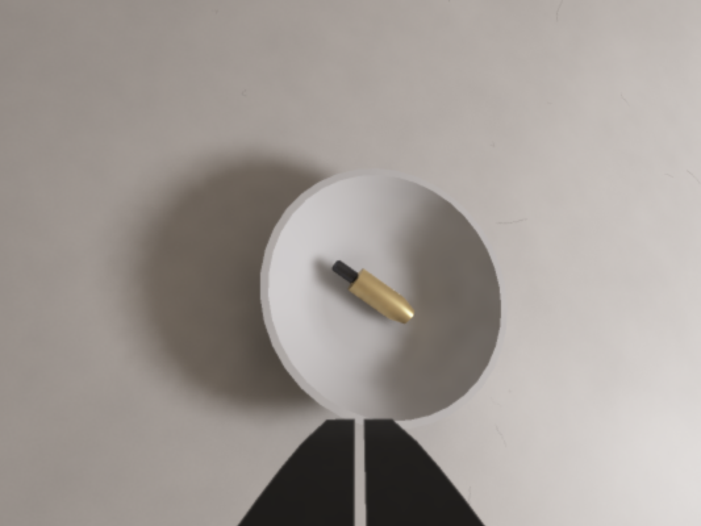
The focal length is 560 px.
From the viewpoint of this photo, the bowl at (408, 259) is 25.6cm away.
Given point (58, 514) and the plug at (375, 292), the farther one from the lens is the plug at (375, 292).
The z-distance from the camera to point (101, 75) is 23.8cm.
